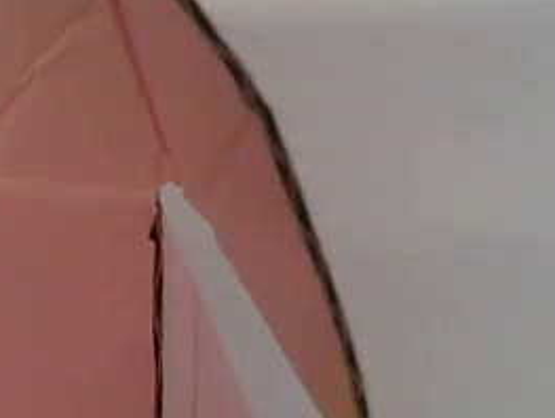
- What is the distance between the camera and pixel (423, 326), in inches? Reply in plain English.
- Pixel (423, 326) sits about 9.1 inches away.
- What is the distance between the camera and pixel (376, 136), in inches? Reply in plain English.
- Pixel (376, 136) sits about 10.4 inches away.
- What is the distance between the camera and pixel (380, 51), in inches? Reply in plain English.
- Pixel (380, 51) sits about 11.1 inches away.
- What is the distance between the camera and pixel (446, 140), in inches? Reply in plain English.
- Pixel (446, 140) sits about 10.3 inches away.
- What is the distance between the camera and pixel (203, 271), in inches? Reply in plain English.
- Pixel (203, 271) sits about 9.5 inches away.
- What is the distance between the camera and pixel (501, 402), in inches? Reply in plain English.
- Pixel (501, 402) sits about 8.6 inches away.
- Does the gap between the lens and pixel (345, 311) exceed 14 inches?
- No.
